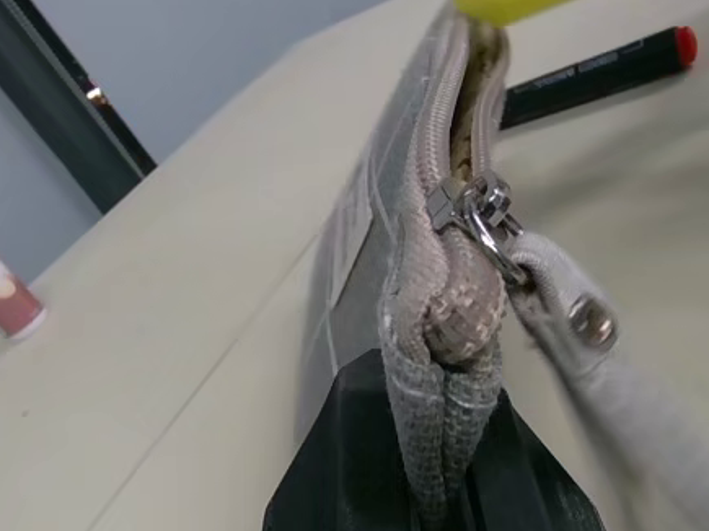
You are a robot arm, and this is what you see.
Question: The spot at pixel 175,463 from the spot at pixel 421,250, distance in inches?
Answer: 7.9 inches

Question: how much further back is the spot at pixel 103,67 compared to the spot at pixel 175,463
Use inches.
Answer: 26.9 inches

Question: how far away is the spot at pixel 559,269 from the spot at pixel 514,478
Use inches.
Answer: 1.2 inches

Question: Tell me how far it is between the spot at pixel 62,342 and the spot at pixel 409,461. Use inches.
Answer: 16.3 inches

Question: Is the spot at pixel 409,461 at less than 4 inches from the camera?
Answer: yes

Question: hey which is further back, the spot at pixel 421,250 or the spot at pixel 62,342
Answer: the spot at pixel 62,342

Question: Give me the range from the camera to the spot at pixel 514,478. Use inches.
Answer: 2.4 inches

